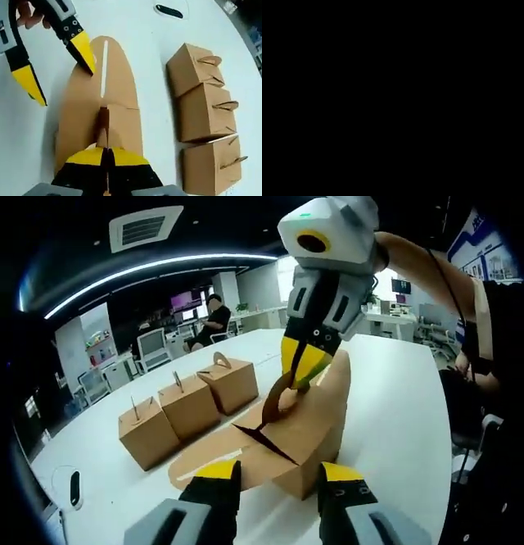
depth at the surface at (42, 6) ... 12.5 centimetres
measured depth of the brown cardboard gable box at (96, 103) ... 16.8 centimetres
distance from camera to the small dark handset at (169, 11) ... 47.2 centimetres
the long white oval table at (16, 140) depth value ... 18.4 centimetres
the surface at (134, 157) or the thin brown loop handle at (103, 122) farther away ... the thin brown loop handle at (103, 122)
